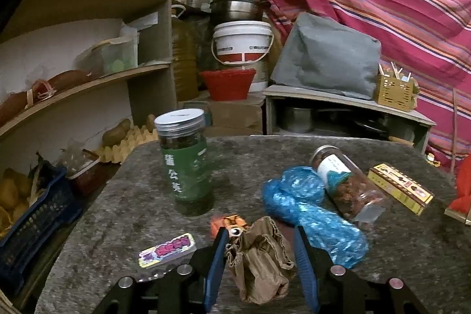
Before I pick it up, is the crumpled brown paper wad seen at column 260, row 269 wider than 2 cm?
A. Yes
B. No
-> A
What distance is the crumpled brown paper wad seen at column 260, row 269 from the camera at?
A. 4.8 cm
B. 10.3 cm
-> B
